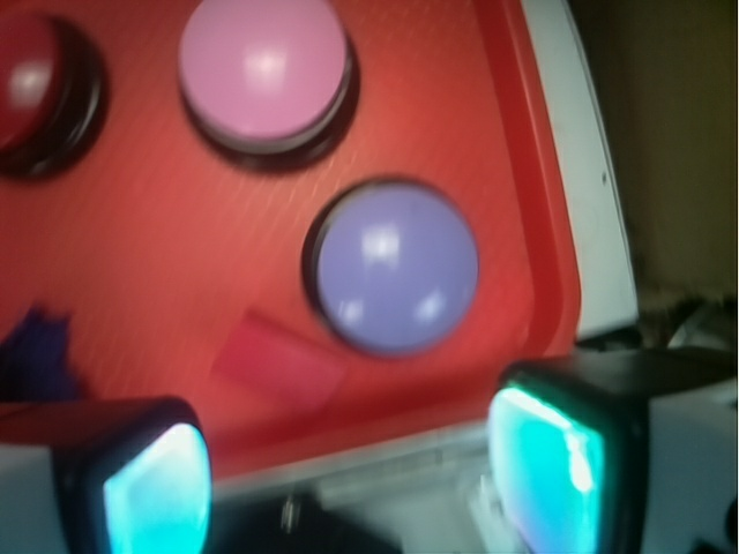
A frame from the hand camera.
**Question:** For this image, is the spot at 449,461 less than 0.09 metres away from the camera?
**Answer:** No.

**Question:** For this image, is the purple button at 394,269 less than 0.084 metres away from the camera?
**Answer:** No.

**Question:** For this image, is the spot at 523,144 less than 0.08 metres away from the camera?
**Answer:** No.

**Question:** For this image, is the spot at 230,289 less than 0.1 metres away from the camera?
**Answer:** No.

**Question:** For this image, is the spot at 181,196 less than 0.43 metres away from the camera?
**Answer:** Yes.

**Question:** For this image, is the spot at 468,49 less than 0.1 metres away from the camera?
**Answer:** No.

